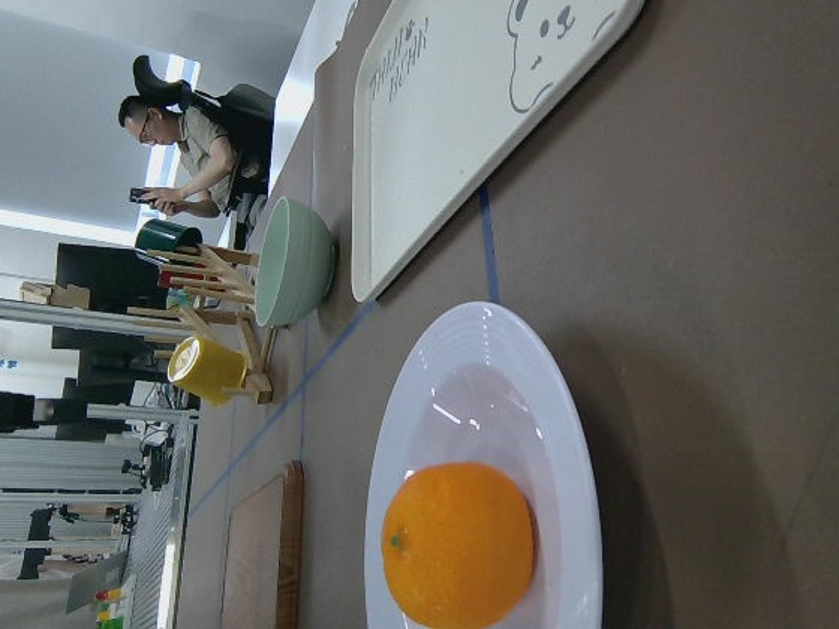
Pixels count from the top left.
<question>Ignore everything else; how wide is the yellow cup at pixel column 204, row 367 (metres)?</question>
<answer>About 0.065 m.</answer>
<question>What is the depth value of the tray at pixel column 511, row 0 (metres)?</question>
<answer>About 0.428 m.</answer>
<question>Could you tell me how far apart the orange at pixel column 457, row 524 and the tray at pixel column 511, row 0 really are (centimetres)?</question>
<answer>About 30.8 cm.</answer>
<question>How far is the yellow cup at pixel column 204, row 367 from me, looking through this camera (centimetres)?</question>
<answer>About 84.8 cm.</answer>
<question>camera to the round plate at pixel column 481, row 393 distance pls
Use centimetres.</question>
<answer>About 34.5 cm.</answer>
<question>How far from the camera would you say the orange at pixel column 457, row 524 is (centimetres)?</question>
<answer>About 29.2 cm.</answer>
